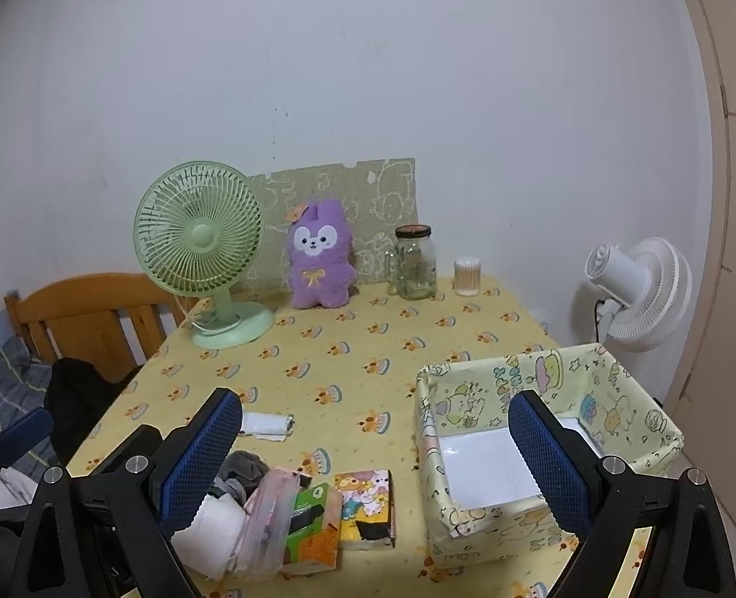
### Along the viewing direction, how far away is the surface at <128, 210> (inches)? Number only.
27.0

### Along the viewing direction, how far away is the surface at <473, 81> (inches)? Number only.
24.0

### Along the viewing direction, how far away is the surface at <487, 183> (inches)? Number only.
27.5

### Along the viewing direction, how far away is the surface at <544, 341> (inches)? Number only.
18.9

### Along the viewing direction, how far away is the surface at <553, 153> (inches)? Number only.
26.2

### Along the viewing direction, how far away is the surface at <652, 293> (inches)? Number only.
22.0

